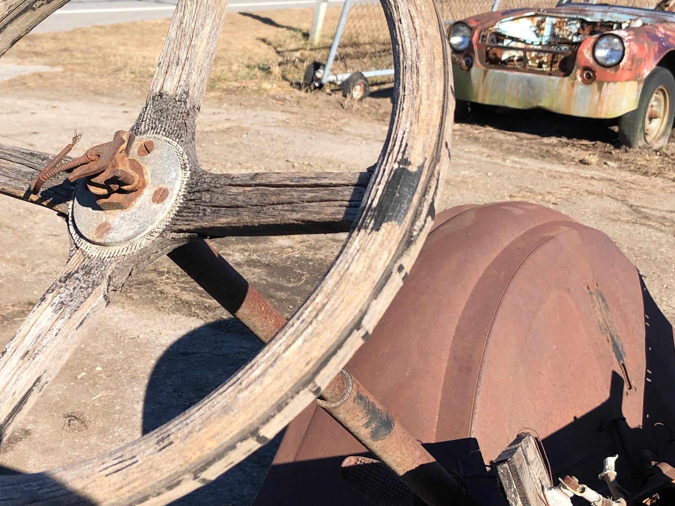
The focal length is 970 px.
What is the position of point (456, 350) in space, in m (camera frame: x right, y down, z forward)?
(0.21, 0.17, 1.80)

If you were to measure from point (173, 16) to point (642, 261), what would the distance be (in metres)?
4.26

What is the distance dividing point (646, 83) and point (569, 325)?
6298mm

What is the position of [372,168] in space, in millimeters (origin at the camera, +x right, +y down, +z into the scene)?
(42, -104, 1198)

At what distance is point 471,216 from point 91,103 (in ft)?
22.3

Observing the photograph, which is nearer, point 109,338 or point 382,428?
point 382,428

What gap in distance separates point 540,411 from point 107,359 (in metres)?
2.33

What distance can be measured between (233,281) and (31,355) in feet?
1.50

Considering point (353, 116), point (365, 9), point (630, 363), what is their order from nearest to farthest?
point (630, 363) < point (353, 116) < point (365, 9)

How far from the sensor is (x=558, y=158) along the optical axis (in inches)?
307

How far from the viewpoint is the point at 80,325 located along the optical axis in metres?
1.35

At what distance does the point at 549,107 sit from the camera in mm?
7869

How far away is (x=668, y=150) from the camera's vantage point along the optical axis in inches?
325

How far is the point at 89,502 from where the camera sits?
3.36 ft

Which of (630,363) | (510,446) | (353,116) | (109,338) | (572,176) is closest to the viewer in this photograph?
(510,446)

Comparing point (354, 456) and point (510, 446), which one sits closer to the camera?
point (510, 446)

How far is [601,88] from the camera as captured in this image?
301 inches

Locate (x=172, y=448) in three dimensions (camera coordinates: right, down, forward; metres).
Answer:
(-0.18, 0.21, 1.04)

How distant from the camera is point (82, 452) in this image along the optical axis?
10.2 ft

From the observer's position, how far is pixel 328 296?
1.07 m

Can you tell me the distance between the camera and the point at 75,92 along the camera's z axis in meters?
8.84

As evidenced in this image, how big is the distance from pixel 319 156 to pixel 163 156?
5.78 meters

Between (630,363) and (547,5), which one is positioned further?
(547,5)
